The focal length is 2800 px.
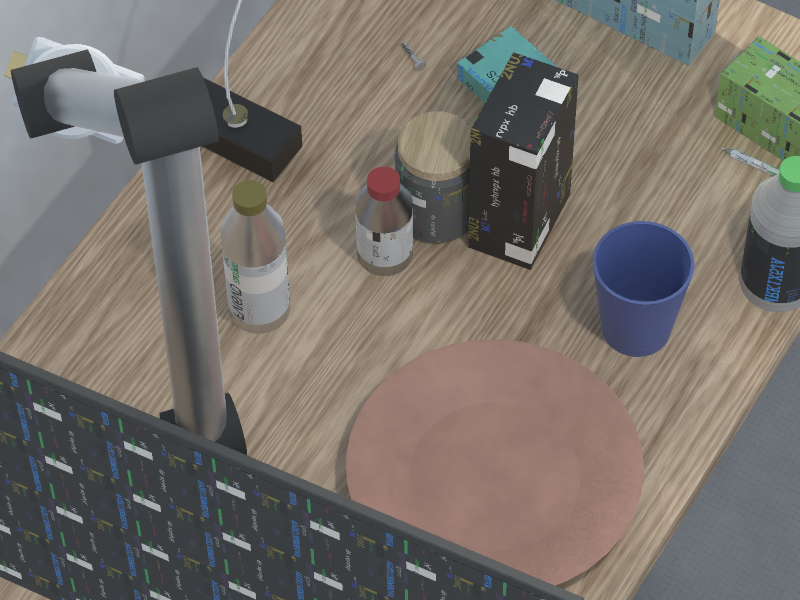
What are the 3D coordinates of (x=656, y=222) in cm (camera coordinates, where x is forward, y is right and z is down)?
(265.6, 24.3, -7.3)

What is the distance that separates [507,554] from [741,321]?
33.2 cm

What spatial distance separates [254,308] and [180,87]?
627mm

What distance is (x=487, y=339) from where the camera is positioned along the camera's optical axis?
8.475 feet

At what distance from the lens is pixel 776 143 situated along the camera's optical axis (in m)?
2.682

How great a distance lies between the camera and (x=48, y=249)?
2.924 m

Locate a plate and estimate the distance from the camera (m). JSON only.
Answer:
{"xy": [501, 455], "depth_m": 2.509}

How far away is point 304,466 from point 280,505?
1.777ft

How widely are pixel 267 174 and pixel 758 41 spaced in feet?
1.600

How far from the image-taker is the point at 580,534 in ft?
8.054

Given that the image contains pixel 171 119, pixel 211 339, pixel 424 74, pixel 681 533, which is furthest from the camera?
pixel 681 533

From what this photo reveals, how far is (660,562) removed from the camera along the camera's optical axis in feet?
11.543

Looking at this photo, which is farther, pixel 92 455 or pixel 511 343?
pixel 511 343

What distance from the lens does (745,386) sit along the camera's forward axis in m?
2.552

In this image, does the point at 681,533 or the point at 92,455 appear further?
the point at 681,533

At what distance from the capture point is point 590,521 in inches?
96.94

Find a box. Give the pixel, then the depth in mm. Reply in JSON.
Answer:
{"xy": [521, 160], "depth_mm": 2493}

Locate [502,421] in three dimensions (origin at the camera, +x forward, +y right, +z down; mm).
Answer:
(2529, 92, 110)

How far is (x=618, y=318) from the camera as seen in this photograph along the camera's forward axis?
98.99 inches
